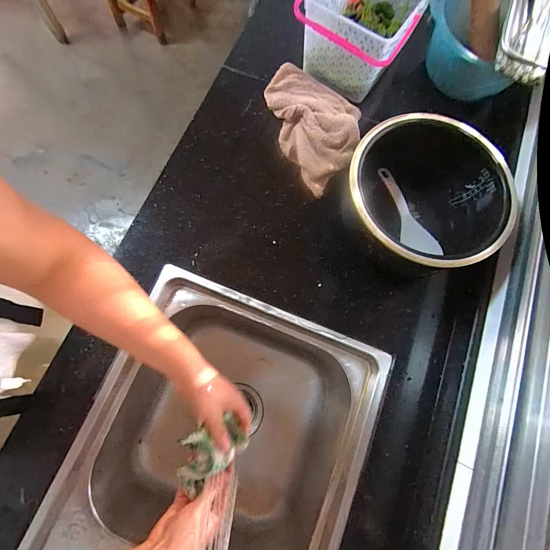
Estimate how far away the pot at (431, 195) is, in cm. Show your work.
Edge pixels: (349, 195), (516, 195)
True size ~ 26.6 cm
Size in the image = 516 - 349 = 167 px
Focal length ~ 300 px
Distance from the camera = focal length * true size / size in the image = 300 * 26.6 / 167 = 47.8 cm
